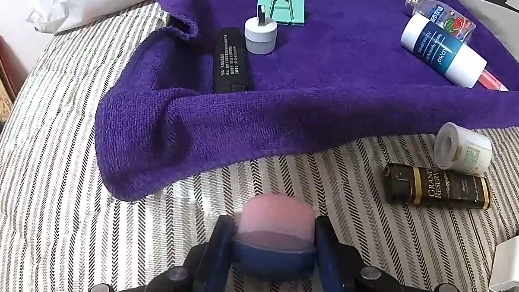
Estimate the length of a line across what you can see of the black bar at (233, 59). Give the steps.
True span: about 2.2 cm
Edge pixels: (213, 61), (247, 59)
Span in the image = sqrt((247 - 213)^2 + (61 - 59)^2) = 34 px
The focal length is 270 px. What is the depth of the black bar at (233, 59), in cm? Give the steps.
Distance = focal length * true span / span in the image = 270 * 2.2 / 34 = 17.5 cm
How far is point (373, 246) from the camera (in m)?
0.120
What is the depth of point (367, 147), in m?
0.150
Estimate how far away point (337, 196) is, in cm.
13.4
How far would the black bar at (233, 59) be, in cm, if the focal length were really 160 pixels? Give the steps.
Distance = focal length * true span / span in the image = 160 * 2.2 / 34 = 10.4 cm
